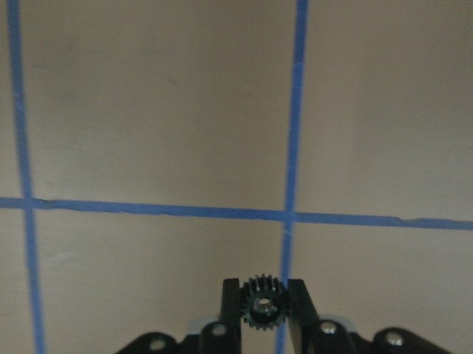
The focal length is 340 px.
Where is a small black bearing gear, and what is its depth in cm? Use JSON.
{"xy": [264, 302], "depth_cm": 15.4}
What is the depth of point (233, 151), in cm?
31.0
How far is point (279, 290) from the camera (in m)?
0.143
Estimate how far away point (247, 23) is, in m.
0.290
